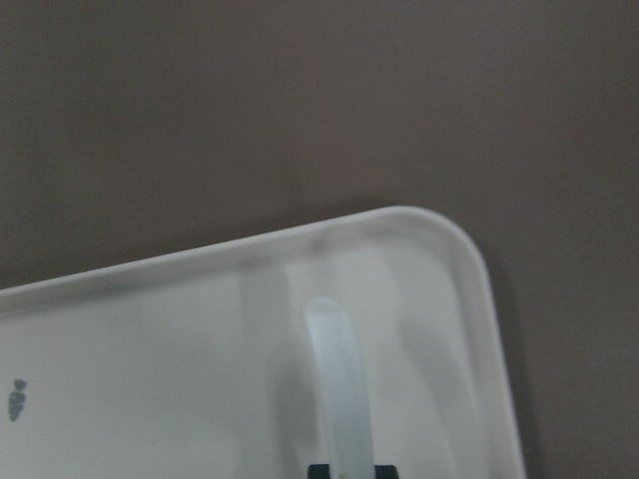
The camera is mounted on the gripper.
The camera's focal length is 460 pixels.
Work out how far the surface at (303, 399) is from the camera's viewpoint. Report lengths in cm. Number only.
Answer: 21.6
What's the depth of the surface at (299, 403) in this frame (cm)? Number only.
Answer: 21.6
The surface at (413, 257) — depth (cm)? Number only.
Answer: 22.0
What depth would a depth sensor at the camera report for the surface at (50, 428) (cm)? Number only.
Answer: 21.4
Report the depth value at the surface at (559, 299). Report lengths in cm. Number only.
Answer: 22.1
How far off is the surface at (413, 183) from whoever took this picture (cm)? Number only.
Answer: 22.3
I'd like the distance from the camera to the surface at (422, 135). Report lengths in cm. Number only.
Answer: 22.4
